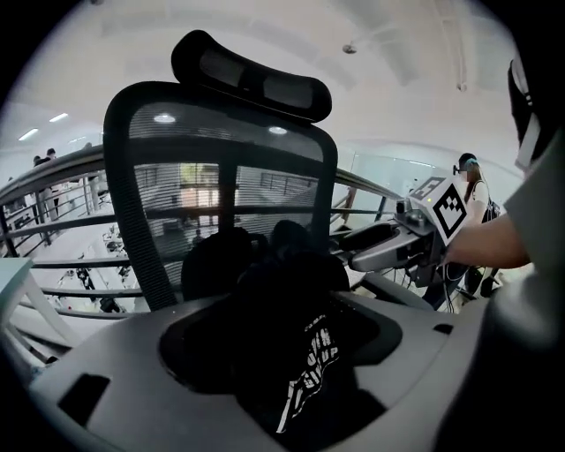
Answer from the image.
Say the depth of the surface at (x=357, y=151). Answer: About 3965 millimeters from the camera.
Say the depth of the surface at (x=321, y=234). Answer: About 386 millimeters from the camera.
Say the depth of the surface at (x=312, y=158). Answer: About 325 millimeters from the camera.
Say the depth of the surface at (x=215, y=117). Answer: About 187 millimeters from the camera.
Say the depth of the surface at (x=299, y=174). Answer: About 314 millimeters from the camera.
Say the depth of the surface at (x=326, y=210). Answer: About 378 millimeters from the camera.
